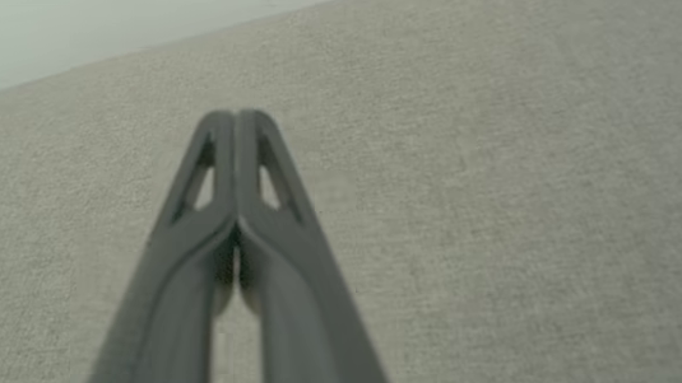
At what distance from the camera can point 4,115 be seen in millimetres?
478

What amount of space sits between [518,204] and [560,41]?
125 millimetres

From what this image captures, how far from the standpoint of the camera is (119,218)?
1.087ft

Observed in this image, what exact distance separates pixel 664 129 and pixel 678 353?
10.7 centimetres

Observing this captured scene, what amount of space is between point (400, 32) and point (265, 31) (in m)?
0.119

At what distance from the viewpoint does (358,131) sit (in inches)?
13.20

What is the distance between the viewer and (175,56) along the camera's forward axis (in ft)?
1.552

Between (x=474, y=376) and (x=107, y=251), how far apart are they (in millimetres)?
184

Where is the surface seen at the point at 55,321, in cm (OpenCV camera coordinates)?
(-13.5, 6.3, 28.8)

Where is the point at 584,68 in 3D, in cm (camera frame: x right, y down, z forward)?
(12.3, -6.4, 33.5)

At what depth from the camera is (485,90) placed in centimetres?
33.8

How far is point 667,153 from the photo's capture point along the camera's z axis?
0.283 m

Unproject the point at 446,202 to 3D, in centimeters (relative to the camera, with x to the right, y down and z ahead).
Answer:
(4.5, 0.4, 28.7)

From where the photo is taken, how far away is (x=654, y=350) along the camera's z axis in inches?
9.06

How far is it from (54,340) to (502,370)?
0.191m

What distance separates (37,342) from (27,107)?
26.7 centimetres

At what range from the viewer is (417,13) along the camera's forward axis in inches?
16.75

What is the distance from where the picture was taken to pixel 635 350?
231 mm
